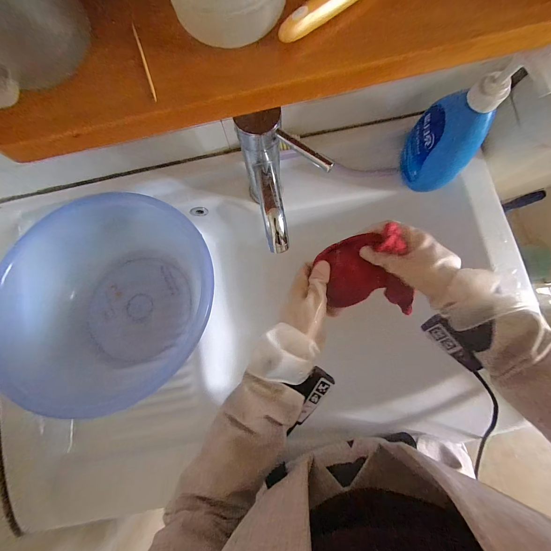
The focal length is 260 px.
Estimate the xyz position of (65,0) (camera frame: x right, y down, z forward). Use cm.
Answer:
(-12.6, -16.4, 15.6)

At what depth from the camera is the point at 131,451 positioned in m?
0.53

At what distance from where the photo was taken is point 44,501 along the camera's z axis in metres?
0.41

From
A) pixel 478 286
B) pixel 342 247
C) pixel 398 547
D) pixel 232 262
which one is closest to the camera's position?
pixel 398 547

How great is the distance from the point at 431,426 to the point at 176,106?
0.51m

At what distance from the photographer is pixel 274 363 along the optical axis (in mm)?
294

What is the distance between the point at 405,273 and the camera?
1.056ft

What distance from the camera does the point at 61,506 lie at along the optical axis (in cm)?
42.6

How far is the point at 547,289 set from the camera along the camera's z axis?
1.29 m

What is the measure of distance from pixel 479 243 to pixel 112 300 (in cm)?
64.0

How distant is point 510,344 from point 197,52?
1.203ft

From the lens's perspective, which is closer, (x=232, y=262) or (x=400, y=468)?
(x=400, y=468)

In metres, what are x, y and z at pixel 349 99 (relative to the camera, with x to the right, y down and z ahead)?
(0.125, -0.295, 0.438)

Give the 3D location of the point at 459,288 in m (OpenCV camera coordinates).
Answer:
(0.201, 0.014, 0.284)

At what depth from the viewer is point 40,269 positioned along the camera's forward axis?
42.9 cm

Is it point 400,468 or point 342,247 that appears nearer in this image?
point 400,468

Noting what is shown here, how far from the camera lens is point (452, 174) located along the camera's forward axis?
1.204 feet

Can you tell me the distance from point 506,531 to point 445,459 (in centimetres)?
25.6

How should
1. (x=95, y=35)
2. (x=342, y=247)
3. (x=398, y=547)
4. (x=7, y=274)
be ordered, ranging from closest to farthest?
(x=95, y=35)
(x=398, y=547)
(x=342, y=247)
(x=7, y=274)

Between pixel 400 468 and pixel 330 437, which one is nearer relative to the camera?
pixel 400 468

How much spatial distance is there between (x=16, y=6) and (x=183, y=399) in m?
0.44

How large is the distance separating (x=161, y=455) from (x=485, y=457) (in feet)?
4.38

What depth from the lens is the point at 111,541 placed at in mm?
546
